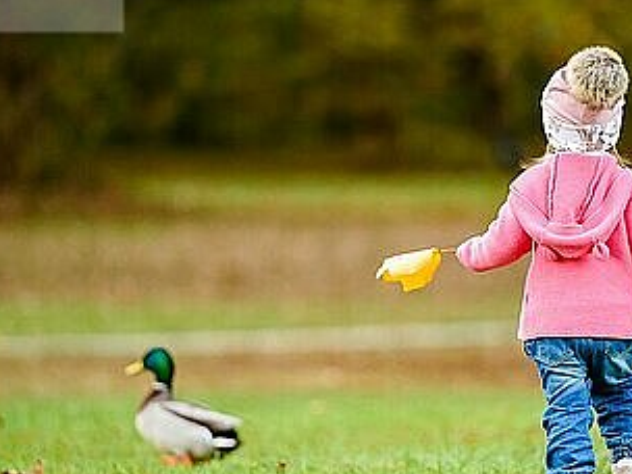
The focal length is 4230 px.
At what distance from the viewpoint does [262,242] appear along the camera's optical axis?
54.6 meters

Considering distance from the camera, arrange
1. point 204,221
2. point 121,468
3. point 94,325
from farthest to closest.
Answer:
point 204,221 > point 94,325 > point 121,468

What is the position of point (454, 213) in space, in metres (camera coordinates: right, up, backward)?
(2.08, 0.36, -63.69)

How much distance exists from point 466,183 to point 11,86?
2077 cm

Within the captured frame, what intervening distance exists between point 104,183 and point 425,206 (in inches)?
254

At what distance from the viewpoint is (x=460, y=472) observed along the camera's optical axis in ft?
55.4

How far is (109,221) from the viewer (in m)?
56.4

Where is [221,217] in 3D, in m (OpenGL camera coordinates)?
(-1.34, 0.28, -60.10)

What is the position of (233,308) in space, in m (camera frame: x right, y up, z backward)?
(-0.87, -0.76, -44.88)

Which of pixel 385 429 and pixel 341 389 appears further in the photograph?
pixel 341 389

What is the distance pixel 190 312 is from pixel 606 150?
29.4 metres

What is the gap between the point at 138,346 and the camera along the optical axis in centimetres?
3858

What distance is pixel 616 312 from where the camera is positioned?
1423cm

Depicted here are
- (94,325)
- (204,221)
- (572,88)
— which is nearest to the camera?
(572,88)

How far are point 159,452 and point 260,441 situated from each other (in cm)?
293

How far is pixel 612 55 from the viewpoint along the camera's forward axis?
47.0 feet

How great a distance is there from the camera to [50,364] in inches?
1409

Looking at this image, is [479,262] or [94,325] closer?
[479,262]

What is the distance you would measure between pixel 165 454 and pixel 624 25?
105 feet

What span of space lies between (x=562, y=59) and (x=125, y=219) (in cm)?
1101

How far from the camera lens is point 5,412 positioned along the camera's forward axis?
2659 cm

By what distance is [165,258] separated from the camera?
50664 mm

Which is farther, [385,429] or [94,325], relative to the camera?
[94,325]
